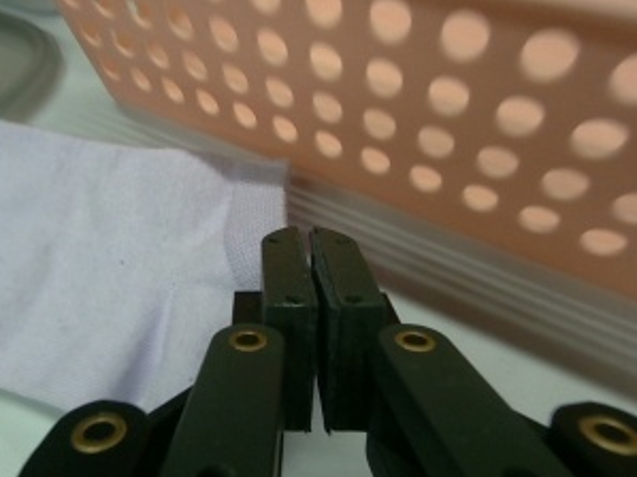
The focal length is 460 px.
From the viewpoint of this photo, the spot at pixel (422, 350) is 2.8 in away.
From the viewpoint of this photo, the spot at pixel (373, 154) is 5.2 in away.
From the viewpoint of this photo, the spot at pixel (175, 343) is 4.2 in away.
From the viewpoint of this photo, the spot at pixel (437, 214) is 5.6 in away.
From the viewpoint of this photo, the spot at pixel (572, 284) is 5.4 in away.
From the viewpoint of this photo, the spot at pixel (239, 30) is 4.5 in away.
